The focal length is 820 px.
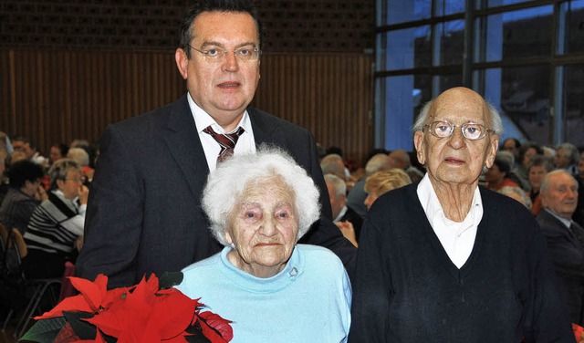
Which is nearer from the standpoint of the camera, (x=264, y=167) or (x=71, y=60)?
(x=264, y=167)

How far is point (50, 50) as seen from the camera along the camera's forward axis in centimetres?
1593

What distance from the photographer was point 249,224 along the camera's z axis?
84.3 inches

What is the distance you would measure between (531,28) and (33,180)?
8.55 m

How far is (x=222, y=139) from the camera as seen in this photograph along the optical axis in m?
2.45

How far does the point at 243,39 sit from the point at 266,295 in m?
0.72

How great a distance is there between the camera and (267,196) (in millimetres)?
2154

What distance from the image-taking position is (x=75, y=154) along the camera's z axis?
10195 mm

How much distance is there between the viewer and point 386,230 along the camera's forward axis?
2.07 metres

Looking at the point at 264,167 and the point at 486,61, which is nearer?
the point at 264,167

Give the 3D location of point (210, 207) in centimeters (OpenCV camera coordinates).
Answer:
(-22, 10, 220)

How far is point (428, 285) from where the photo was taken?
2014 millimetres

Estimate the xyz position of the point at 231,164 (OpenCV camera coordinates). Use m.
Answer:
(-0.17, -0.02, 2.23)

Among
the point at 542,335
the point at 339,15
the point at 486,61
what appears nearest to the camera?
the point at 542,335

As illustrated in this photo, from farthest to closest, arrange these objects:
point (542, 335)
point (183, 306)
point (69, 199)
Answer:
point (69, 199), point (542, 335), point (183, 306)

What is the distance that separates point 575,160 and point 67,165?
6184 millimetres

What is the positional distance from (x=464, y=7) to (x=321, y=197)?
494 inches

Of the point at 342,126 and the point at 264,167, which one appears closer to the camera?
the point at 264,167

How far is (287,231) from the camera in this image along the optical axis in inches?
84.3

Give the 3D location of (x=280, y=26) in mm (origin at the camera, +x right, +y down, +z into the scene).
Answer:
(-231, -2927, 16594)

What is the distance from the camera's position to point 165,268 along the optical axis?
2.29 m

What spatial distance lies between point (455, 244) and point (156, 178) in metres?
0.83

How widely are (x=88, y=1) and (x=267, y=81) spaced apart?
383 centimetres
